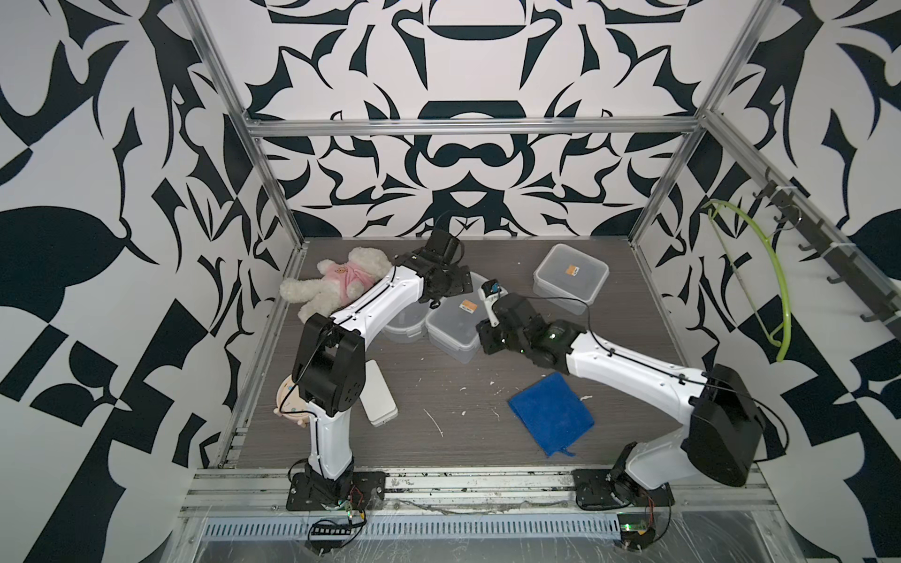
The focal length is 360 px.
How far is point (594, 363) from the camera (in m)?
0.535
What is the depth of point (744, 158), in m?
0.783
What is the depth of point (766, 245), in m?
0.716
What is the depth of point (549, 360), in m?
0.581
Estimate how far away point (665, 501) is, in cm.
73.3
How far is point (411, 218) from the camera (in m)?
1.201
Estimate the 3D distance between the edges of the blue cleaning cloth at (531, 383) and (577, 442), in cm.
16.3
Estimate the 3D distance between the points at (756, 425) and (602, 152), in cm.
79.3
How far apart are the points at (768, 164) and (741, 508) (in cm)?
71.8
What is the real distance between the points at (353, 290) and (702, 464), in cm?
79.8
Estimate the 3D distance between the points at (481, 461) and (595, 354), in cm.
41.7
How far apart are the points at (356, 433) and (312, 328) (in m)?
0.439
